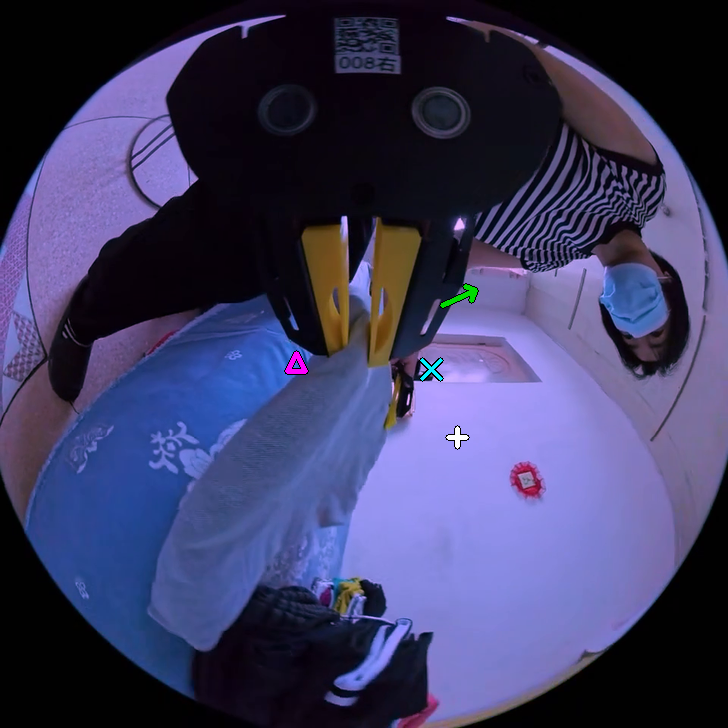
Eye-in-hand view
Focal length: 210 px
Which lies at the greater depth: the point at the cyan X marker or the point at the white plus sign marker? point at the cyan X marker
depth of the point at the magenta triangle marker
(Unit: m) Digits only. 0.33
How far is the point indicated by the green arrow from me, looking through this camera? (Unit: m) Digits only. 3.13
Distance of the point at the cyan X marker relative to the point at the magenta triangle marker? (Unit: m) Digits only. 1.93
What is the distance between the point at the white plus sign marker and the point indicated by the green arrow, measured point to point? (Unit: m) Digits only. 2.78
